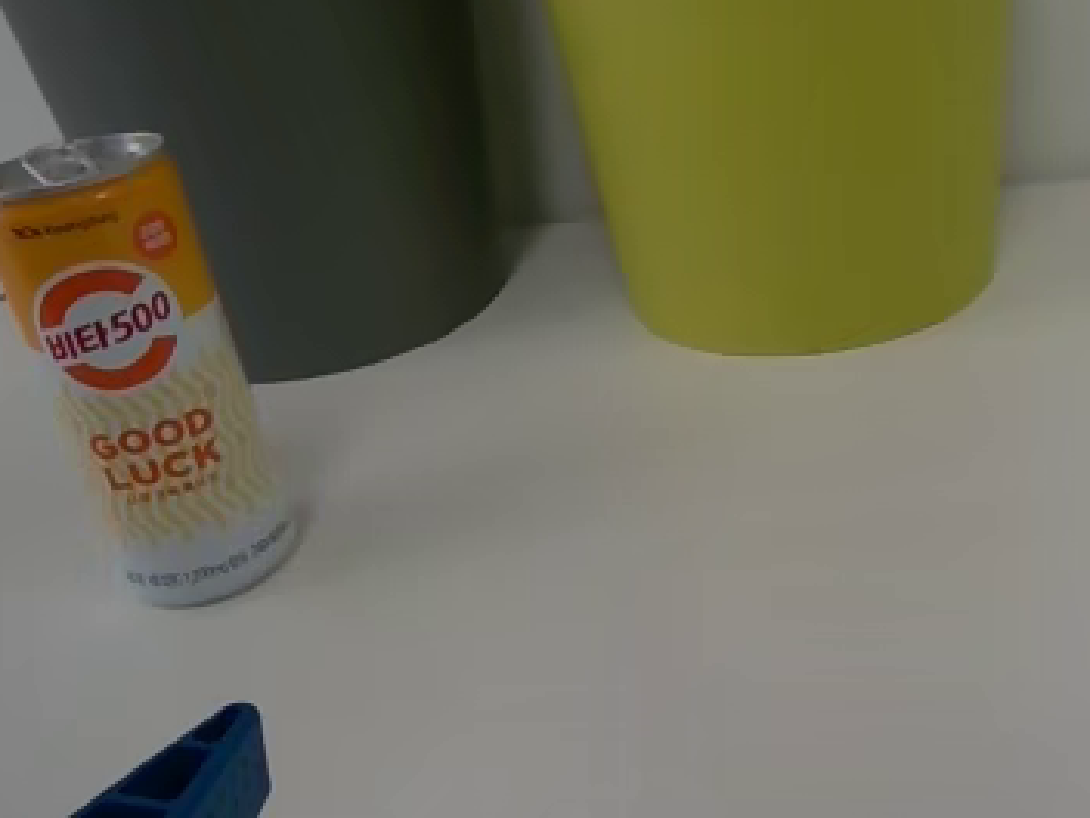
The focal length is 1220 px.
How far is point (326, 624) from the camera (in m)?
0.351
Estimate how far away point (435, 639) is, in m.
0.337
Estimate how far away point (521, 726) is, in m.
0.301
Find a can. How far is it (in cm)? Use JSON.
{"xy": [109, 271], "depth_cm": 32.0}
